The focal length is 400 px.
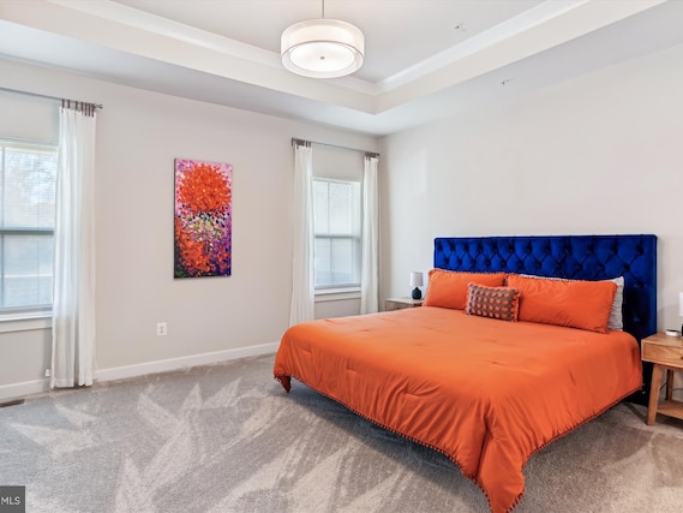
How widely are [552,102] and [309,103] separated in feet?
7.62

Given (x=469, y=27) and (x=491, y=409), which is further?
(x=469, y=27)

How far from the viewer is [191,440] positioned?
2532 millimetres

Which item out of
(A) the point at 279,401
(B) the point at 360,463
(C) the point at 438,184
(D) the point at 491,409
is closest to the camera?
(D) the point at 491,409

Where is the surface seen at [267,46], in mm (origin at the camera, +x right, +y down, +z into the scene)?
(-670, -1885, 3608)

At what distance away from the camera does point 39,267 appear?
3.36m

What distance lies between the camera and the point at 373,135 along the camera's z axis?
550 cm

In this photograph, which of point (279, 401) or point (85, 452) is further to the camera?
point (279, 401)

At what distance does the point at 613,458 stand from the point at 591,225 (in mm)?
1980

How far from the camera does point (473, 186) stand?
4519 mm

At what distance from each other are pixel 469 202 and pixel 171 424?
11.9 feet

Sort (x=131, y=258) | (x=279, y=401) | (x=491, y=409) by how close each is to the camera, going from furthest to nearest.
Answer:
(x=131, y=258) → (x=279, y=401) → (x=491, y=409)

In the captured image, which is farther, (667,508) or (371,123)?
(371,123)

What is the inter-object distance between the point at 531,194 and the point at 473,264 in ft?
2.97

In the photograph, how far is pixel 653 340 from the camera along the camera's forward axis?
2850mm

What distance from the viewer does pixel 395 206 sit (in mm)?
5425

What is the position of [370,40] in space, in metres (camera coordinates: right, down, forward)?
(0.25, -1.89, 3.55)

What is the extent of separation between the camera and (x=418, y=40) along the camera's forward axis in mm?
3561

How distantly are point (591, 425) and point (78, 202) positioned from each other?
431cm

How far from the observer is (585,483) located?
6.99ft

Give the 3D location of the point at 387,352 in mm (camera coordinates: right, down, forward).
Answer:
(278, 590, 2501)

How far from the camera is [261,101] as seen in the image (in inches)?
162

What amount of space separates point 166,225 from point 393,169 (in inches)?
117
